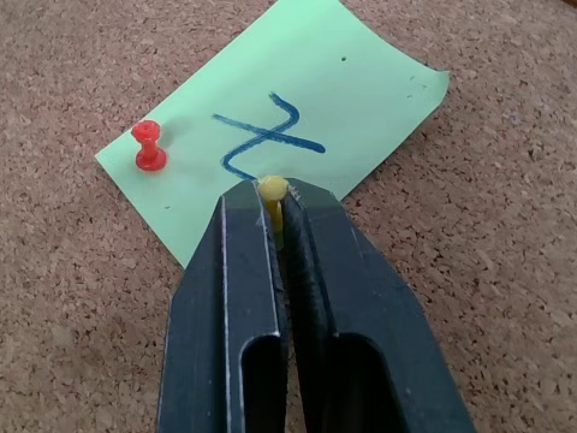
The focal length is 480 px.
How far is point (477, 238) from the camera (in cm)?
10.0
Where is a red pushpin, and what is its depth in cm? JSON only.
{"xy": [147, 146], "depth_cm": 11.1}
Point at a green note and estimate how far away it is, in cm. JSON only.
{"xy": [329, 89], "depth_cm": 12.2}
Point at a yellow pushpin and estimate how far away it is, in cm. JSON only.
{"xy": [273, 187], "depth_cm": 9.6}
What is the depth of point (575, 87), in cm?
11.3
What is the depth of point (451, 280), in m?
0.097
